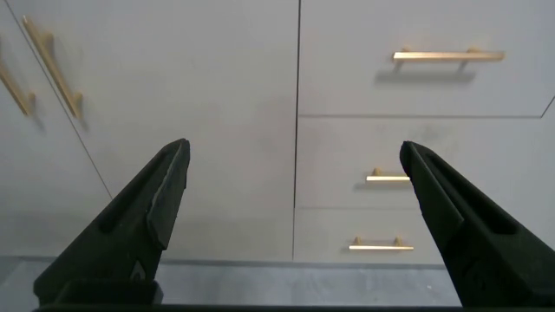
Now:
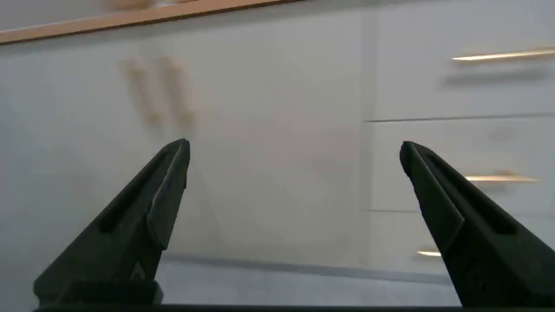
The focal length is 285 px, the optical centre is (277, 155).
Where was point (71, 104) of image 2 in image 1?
out of view
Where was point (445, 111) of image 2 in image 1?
[379, 109]
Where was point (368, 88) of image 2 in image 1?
[298, 80]
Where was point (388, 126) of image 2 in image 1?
[319, 123]
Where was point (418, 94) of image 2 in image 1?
[352, 89]
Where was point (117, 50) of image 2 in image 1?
out of view
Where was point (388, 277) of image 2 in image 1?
[318, 265]
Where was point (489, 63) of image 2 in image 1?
[426, 62]
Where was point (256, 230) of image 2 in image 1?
[178, 226]
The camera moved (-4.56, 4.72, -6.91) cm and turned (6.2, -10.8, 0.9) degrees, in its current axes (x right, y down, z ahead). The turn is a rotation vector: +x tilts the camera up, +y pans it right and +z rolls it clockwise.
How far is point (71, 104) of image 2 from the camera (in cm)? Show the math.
Match in image 1: out of view, so can't triangulate
Depth by eye ≈ 62.2 cm
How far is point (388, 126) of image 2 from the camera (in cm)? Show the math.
Match in image 1: (319, 123)
Lens distortion: small
With the camera's turn undone = (319, 123) rotated by (-6.2, 10.8, -0.9) degrees = (375, 152)
Parallax in y = 152 − 126 = 26 px
Pixels from centre = 152 − 155 = -3 px
Depth = (focal length × move down − pixels from centre × move ahead) / parallax = (285 × 4.72 − (-3) × (-6.91)) / 26 = (1345.2 − 20.73) / 26 = 1324.47 / 26 = 50.9 cm
